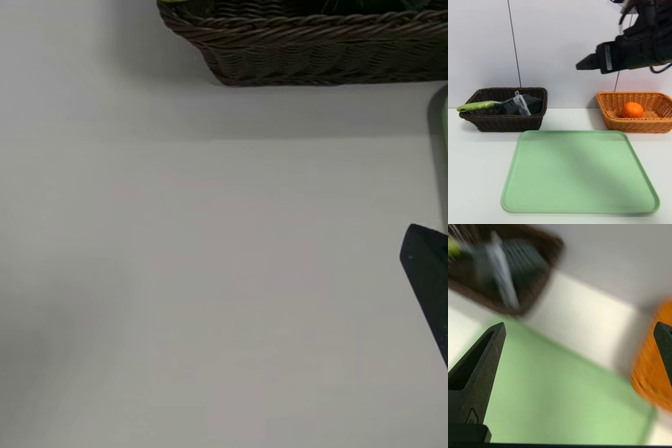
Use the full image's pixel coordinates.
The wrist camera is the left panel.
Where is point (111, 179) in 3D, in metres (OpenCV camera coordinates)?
(-0.088, -0.034, 0.423)

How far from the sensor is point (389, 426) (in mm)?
347

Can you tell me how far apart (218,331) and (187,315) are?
2.4 cm

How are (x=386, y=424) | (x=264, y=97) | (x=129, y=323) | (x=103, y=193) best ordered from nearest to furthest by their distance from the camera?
(x=386, y=424) → (x=129, y=323) → (x=103, y=193) → (x=264, y=97)

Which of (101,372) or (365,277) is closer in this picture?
(101,372)

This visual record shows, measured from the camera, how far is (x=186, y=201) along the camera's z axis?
41.4cm

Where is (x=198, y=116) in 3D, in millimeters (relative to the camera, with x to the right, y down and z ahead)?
(-22, -84, 446)

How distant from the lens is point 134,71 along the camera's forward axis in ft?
1.529

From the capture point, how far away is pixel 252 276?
389 mm

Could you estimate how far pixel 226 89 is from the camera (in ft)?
1.496

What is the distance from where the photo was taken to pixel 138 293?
1.260 feet

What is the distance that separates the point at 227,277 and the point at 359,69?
182 millimetres

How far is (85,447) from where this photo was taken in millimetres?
340

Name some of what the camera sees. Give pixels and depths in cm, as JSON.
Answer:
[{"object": "brown basket", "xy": [379, 38], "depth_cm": 35.8}]

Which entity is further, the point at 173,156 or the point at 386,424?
the point at 173,156

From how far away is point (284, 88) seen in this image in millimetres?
455

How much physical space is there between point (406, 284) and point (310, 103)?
158 mm

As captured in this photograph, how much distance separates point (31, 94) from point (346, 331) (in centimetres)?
31.4
